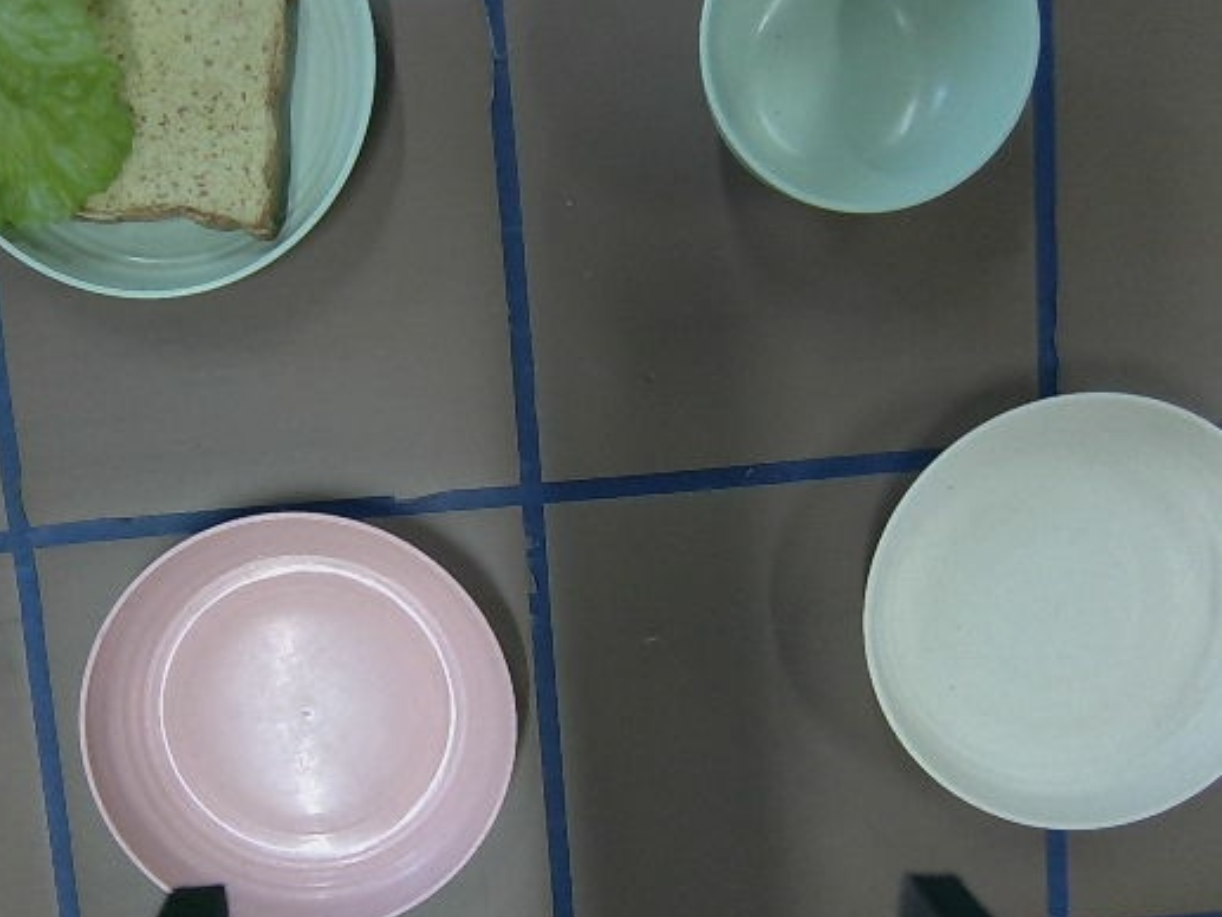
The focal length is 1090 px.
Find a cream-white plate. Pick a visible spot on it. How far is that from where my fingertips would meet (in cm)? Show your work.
Where the fingertips would meet: pixel (556, 904), depth ≈ 16.0 cm
Cream-white plate: pixel (1045, 568), depth ≈ 51.5 cm
Forward = object depth − fingertip depth = 51.5 − 16.0 = 35.5 cm
Right of the fingertips ≈ 25.7 cm
Down from the fingertips ≈ -2.9 cm
Straight-line distance = √(forward² + right² + down²) = √(35.5² + 25.7² + (-2.9)²) = 43.9 cm
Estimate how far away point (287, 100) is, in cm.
48.9
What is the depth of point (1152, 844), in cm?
53.5
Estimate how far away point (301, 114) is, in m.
0.491
